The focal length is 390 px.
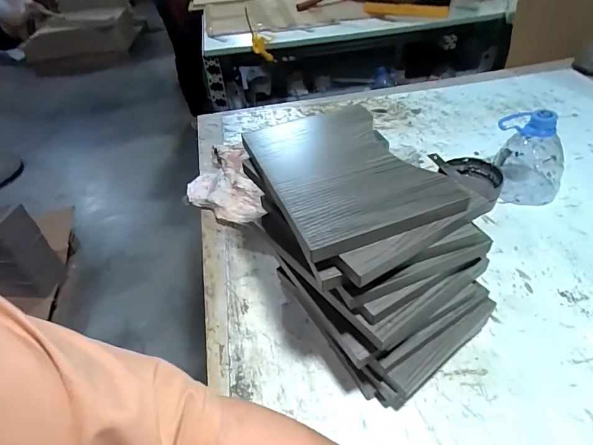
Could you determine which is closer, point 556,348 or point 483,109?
point 556,348

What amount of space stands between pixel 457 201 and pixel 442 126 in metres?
0.52

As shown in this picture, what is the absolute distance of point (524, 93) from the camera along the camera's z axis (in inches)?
31.97

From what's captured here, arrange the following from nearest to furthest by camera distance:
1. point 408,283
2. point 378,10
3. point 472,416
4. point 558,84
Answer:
1. point 408,283
2. point 472,416
3. point 558,84
4. point 378,10

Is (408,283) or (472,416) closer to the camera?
(408,283)

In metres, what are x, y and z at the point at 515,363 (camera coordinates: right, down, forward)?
(0.230, 0.149, 0.410)

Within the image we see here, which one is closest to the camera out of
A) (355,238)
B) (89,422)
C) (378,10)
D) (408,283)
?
(89,422)

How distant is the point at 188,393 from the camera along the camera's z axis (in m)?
0.23

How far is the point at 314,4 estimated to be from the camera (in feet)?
5.55

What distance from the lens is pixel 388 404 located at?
384 mm

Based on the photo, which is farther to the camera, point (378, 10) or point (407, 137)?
point (378, 10)

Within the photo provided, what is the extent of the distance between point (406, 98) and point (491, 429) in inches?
27.57

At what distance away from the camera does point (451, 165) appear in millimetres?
623

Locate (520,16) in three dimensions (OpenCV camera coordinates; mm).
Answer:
(519, -478, 904)

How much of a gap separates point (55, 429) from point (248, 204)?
1.570 ft

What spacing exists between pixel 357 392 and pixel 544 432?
0.566 feet

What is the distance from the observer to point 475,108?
32.34 inches

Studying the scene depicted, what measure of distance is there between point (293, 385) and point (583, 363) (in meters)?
0.30

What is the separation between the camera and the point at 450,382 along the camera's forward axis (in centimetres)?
39.8

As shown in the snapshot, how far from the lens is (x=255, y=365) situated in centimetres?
42.3

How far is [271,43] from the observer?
58.09 inches

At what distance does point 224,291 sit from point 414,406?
0.26 m

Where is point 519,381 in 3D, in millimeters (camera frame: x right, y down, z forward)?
(226, 162, 396)
